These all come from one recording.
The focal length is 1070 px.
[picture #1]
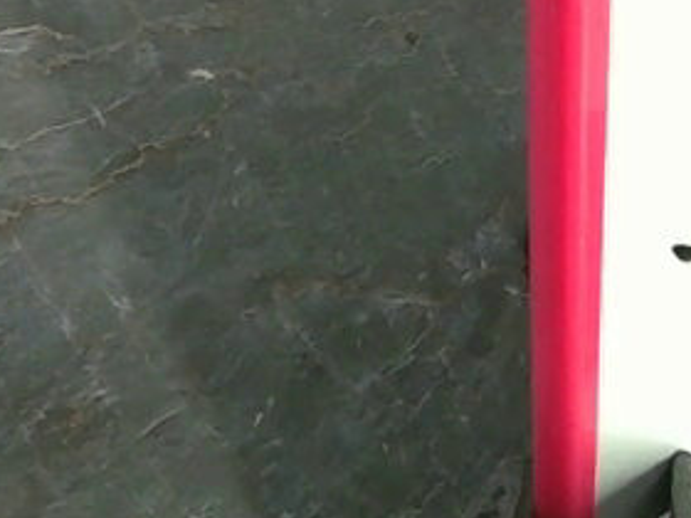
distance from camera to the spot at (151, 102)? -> 252 mm from the camera.
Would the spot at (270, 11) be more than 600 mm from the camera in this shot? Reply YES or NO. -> NO
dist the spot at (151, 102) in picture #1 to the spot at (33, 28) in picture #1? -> That's roughly 26 mm.
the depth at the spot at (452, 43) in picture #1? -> Looks like 307 mm.
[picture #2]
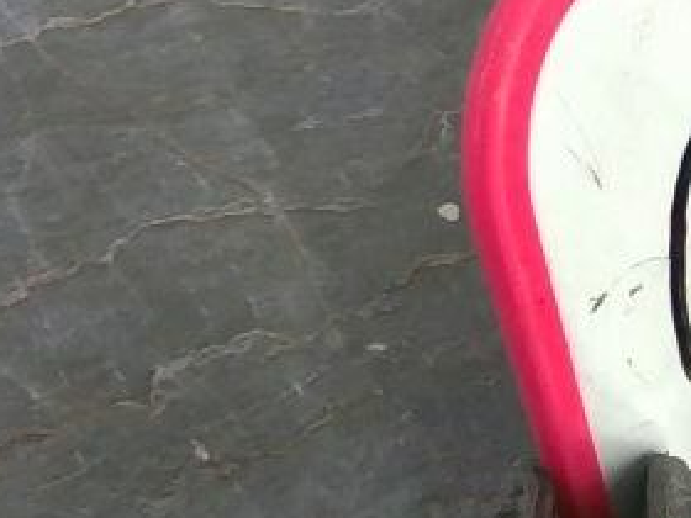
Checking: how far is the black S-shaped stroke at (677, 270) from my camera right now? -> Looks like 136 mm.
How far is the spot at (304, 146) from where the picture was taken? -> Approximately 349 mm.
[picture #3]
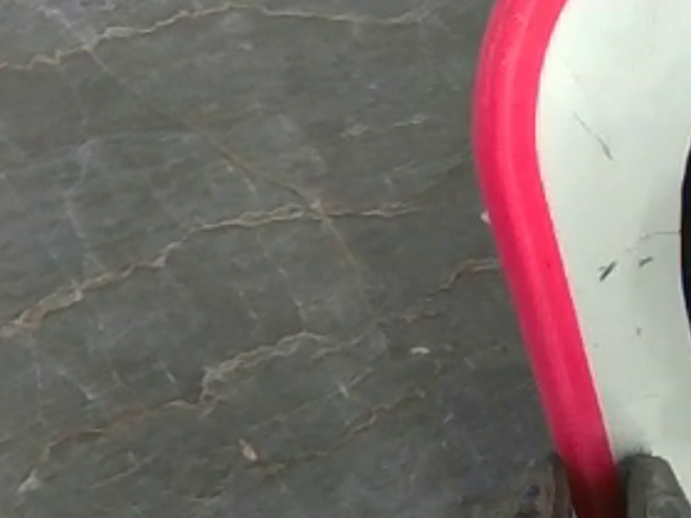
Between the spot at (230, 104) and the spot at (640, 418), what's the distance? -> approx 233 mm
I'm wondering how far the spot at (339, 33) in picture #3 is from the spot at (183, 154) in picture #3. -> Roughly 70 mm.
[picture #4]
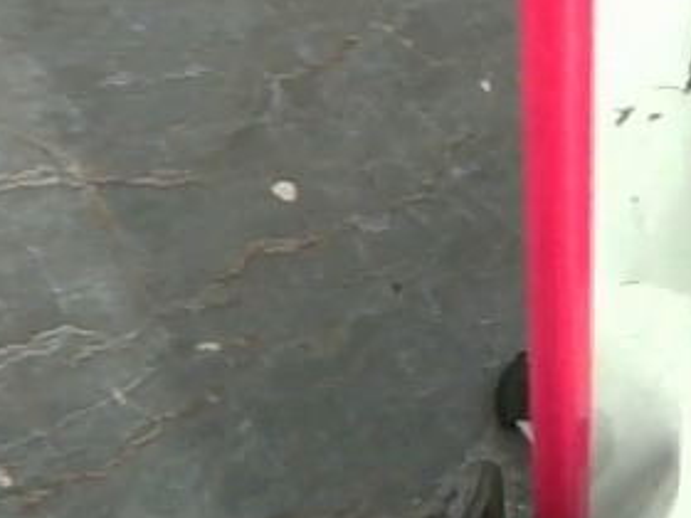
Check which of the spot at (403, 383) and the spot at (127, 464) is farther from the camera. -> The spot at (403, 383) is deeper.
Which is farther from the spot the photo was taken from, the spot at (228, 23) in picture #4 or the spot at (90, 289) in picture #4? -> The more distant is the spot at (228, 23) in picture #4.
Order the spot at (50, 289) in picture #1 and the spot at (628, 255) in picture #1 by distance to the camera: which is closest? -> Should be the spot at (628, 255) in picture #1.
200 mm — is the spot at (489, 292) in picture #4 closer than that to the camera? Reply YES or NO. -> NO
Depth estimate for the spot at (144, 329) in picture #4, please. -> That's 286 mm.
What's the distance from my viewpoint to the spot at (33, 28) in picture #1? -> 242 mm, roughly.
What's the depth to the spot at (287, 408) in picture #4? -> Depth: 296 mm.
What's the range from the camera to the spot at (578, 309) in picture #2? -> That's 124 mm.
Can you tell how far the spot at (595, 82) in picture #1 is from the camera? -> Somewhere near 91 mm.
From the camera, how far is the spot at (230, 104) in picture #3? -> The spot at (230, 104) in picture #3 sits about 347 mm away.
